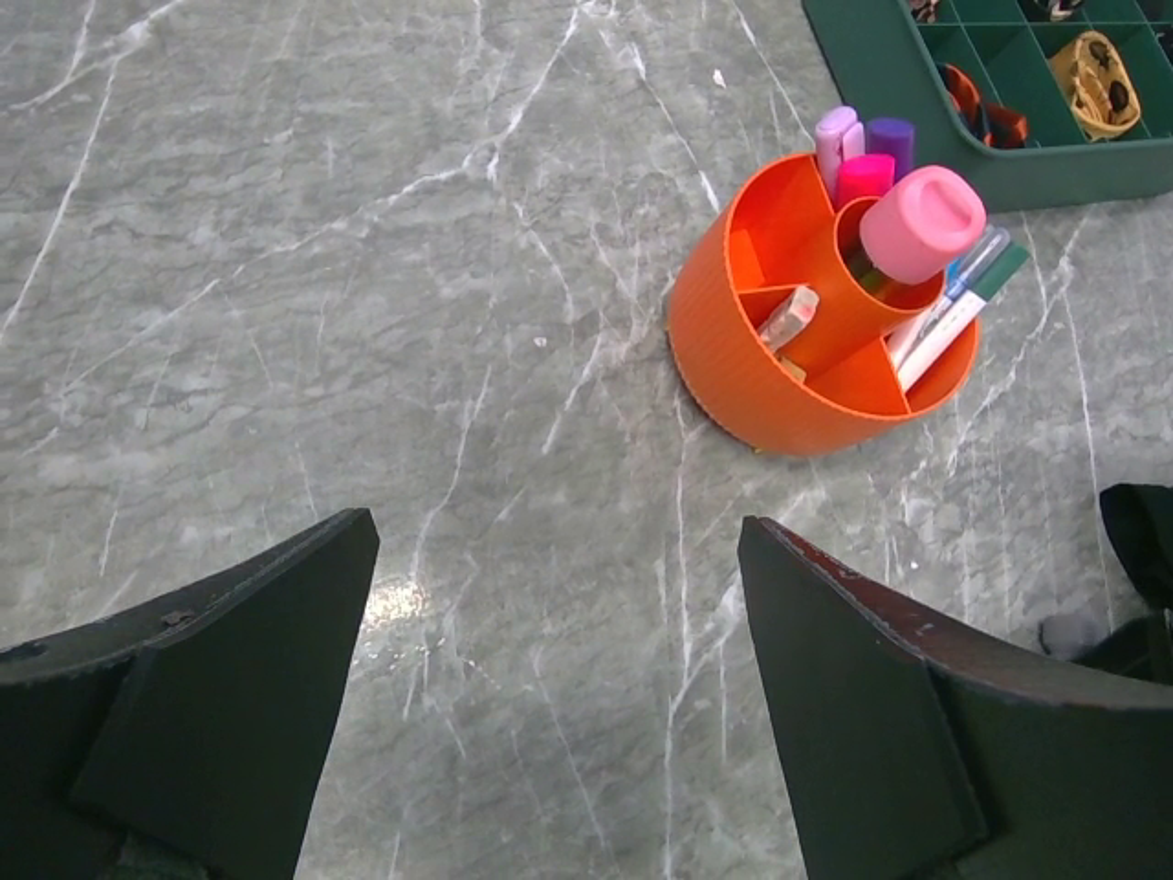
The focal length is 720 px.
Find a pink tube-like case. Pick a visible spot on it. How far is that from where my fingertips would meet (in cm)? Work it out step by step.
Where the fingertips would meet: at (555, 530), depth ≈ 14.9 cm
Pink tube-like case: at (922, 220), depth ≈ 30.2 cm
Forward = object depth - fingertip depth = 30.2 - 14.9 = 15.3 cm
Right of the fingertips ≈ 14.9 cm
Down from the fingertips ≈ -11.2 cm
Distance = √(forward² + right² + down²) = √(15.3² + 14.9² + (-11.2)²) = 24.1 cm
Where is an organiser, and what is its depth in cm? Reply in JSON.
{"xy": [807, 349], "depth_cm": 36.1}
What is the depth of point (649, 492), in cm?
40.0
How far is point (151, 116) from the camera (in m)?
0.400
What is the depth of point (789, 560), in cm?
11.7
